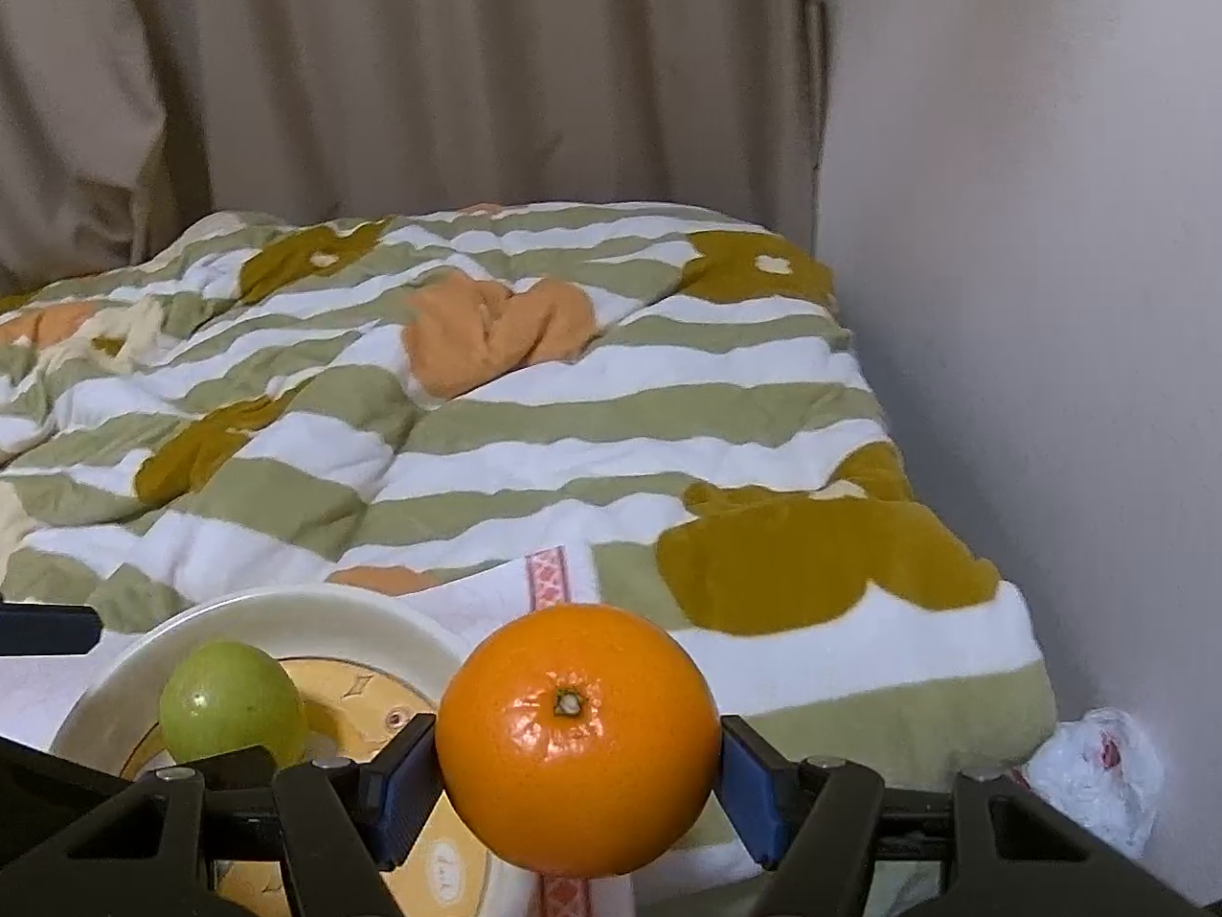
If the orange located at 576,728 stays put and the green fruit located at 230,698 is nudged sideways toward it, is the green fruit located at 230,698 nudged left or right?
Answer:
Right.
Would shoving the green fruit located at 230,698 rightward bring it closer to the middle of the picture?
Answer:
Yes.
